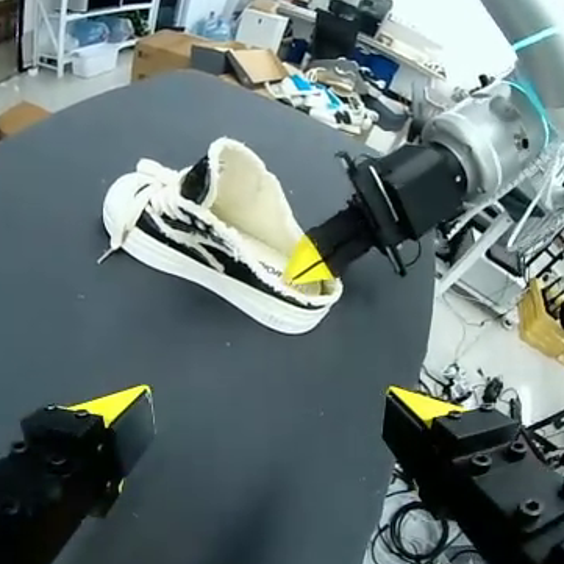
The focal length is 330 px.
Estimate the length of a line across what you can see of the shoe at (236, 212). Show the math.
Actual span ≈ 13.0 cm
Edges: (206, 287), (258, 158)
Span in the image = √((258 − 206)² + (287 − 158)²) = 139 px
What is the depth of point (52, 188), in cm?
34.3
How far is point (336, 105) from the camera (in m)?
1.250
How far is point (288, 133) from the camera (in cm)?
59.0
